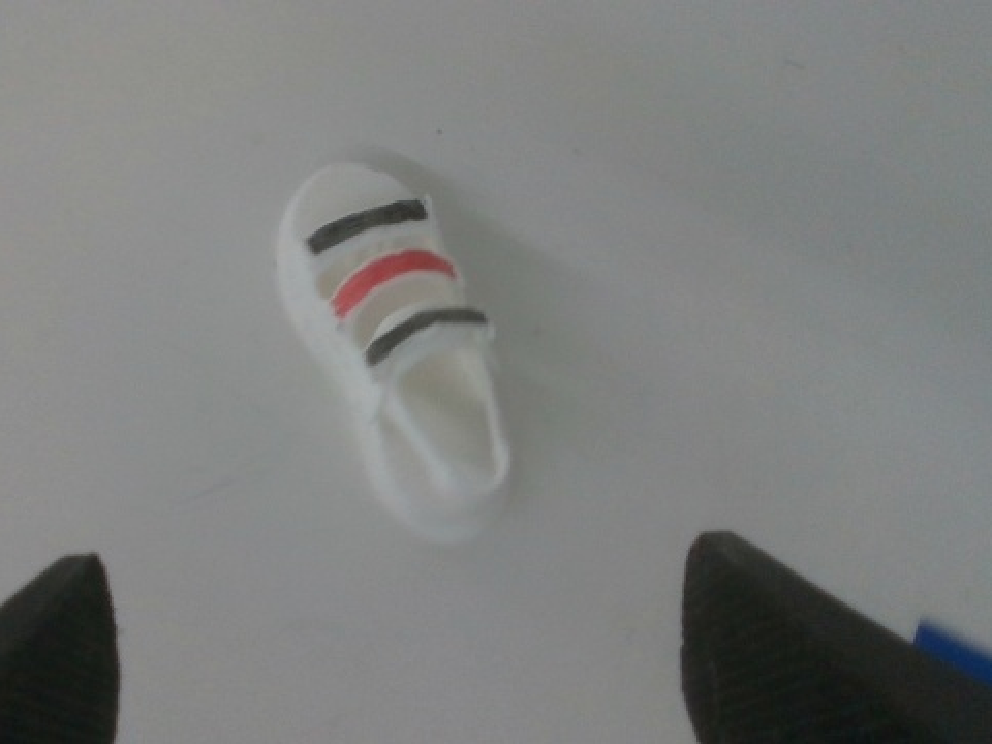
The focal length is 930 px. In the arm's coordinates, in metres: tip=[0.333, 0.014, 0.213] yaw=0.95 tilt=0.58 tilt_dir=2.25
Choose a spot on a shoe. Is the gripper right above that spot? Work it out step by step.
Shoe: at (395, 346)
Spot straight below the gripper: (304, 568)
Offset right in the image ~ 0.026 m
Offset up in the image ~ 0.064 m
Image right, in the arm's axes = (cos(yaw), sin(yaw)) = (cos(0.95), sin(0.95)) = (0.582, 0.813)
Image up, in the arm's axes = (-sin(yaw), cos(yaw)) = (-0.813, 0.582)
Move = offset right * image right + offset up * image up = 0.026 * (0.582, 0.813) + 0.064 * (-0.813, 0.582) = (-0.037, 0.058) m
New position = tip + move = (0.333, 0.014) + (-0.037, 0.058) = (0.296, 0.072) m
Distance to move = sqrt((-0.037)**2 + 0.058**2) = 0.069 m
Lined up (within 0.02 m)? 0.069 >= 0.02, so no
